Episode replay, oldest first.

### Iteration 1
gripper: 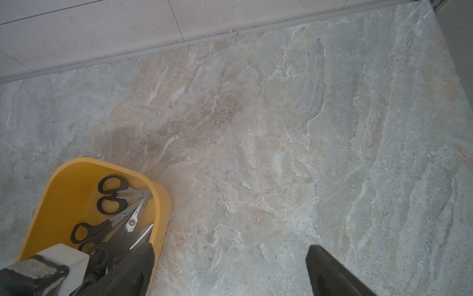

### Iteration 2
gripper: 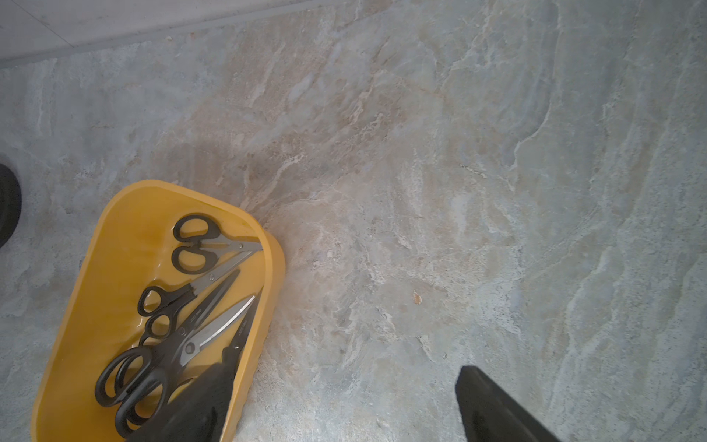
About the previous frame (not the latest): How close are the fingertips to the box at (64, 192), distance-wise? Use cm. Approx. 28.1 cm
